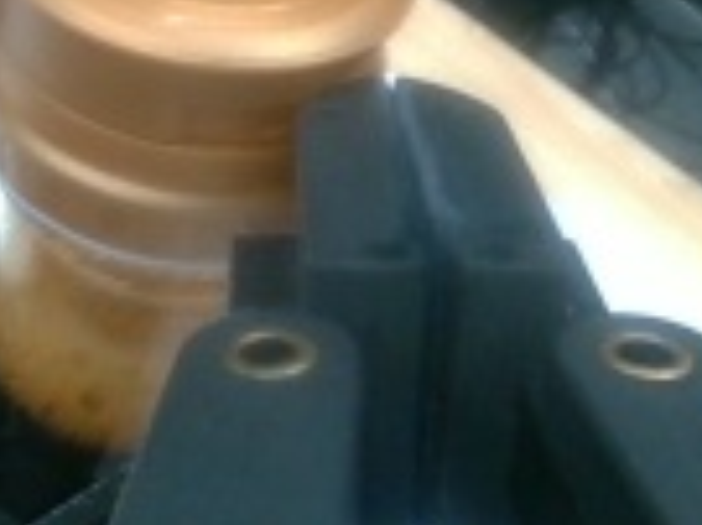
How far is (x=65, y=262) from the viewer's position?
0.104 metres

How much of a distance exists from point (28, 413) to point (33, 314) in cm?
1.7

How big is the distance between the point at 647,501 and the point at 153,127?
0.165 ft

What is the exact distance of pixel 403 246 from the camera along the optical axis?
82 millimetres

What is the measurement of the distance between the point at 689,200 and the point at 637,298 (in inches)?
3.11

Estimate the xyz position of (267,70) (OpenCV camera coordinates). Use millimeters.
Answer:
(-7, -16, 91)

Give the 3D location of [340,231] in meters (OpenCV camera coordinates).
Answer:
(-0.001, -0.002, 0.082)

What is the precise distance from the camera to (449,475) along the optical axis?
0.274ft

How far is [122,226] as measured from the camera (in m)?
0.096

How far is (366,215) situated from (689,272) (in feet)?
1.398

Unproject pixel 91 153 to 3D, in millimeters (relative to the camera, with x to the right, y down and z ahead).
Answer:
(-22, -9, 94)

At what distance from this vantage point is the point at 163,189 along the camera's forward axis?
9.5 cm

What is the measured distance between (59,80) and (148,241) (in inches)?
0.63

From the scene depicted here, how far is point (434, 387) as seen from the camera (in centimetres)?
8.4

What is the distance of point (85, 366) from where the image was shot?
122 millimetres

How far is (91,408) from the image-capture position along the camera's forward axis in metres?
0.130

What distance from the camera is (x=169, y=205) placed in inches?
3.76
